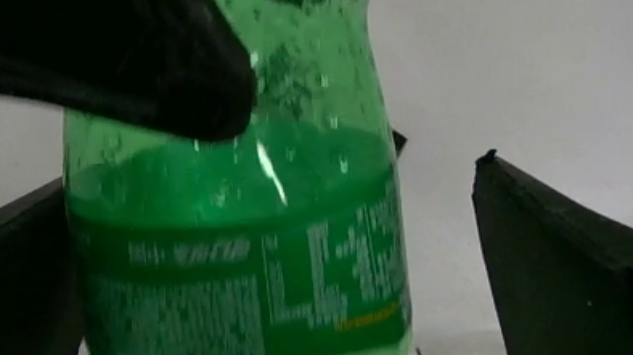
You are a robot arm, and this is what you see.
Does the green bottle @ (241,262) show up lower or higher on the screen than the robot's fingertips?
lower

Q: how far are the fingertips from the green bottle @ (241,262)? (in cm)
5.2 centimetres

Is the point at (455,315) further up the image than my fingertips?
no

